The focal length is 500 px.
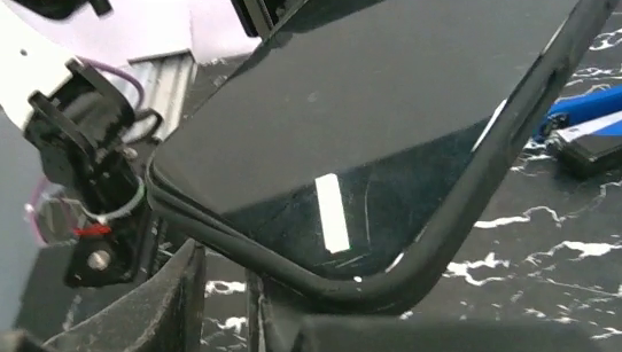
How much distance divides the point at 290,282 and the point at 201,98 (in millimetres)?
563

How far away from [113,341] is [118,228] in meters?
0.427

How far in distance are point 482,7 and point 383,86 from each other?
0.030 meters

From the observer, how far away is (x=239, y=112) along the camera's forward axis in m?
0.119

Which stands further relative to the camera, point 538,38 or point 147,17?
point 147,17

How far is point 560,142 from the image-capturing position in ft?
1.476

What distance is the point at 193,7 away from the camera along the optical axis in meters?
0.658

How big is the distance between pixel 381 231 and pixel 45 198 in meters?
0.537

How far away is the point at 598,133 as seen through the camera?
0.437 m

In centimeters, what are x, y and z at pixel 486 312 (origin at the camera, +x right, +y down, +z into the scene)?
(12.1, 9.6, 36.3)

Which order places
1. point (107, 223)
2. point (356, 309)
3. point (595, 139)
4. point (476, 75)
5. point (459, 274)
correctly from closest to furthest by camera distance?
point (356, 309)
point (476, 75)
point (459, 274)
point (595, 139)
point (107, 223)

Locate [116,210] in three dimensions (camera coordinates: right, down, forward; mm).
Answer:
(-187, 33, 458)

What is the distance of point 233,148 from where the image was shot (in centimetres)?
11.2

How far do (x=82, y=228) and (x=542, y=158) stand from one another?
0.432m

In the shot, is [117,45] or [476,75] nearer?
[476,75]

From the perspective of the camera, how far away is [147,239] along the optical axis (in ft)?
1.502

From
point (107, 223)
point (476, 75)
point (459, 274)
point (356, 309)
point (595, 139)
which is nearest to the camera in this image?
point (356, 309)

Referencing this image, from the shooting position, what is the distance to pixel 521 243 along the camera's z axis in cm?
40.1

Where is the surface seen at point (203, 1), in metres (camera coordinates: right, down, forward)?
(-0.143, -0.231, 0.653)

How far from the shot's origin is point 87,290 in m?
0.425

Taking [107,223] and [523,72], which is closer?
[523,72]

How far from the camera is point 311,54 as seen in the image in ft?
0.412

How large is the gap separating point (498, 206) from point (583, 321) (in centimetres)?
11.1
